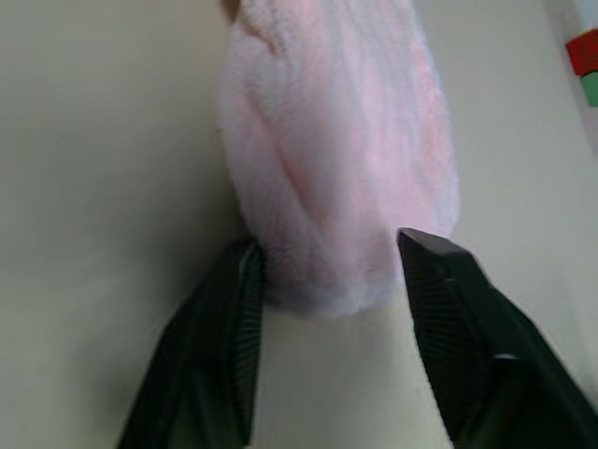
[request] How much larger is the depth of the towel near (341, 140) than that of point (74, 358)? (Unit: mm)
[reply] 24 millimetres
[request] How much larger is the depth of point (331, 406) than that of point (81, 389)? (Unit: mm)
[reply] 27 millimetres
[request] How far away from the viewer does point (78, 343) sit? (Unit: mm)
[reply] 71 millimetres
